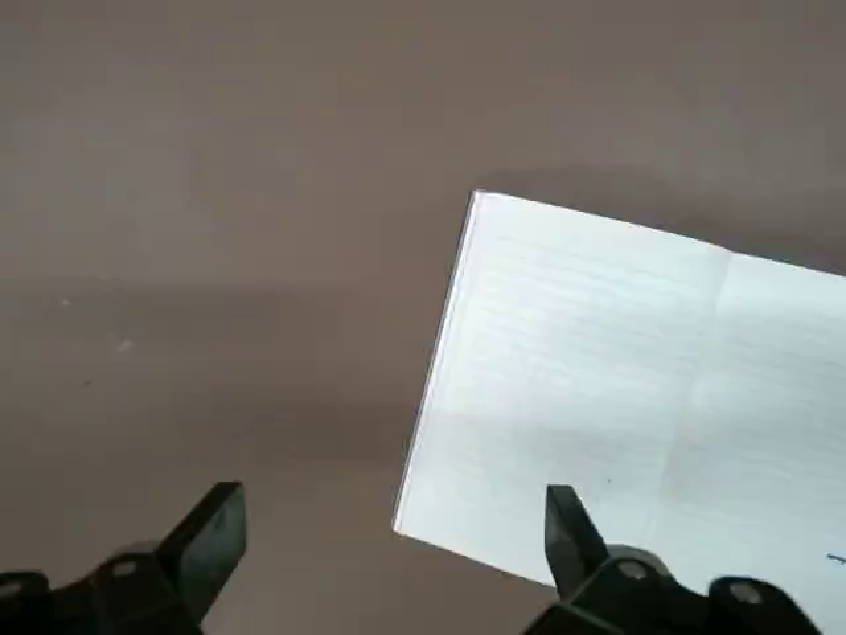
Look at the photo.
Are my finger tips less than 26 centimetres off from the lined page at (576, 318)? True or false? -> True.
Is the notebook at (656, 371) leftwards compared to the claw? True or false? -> False.
How far does the hand need to go straight ahead to be even with the notebook at (656, 371)? -> Approximately 13.3 centimetres.
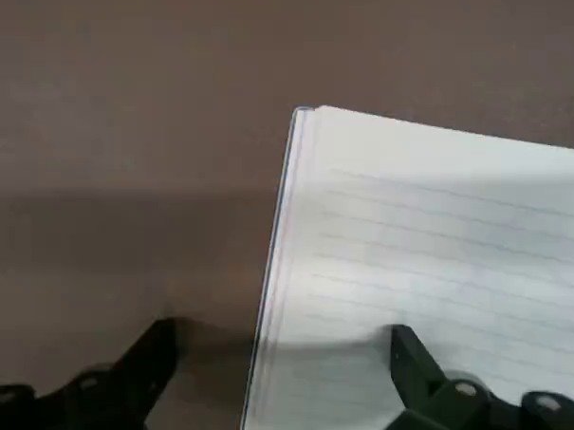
Are my finger tips less than 4.9 centimetres off from the notebook at (465, 237)? True or false? -> False.
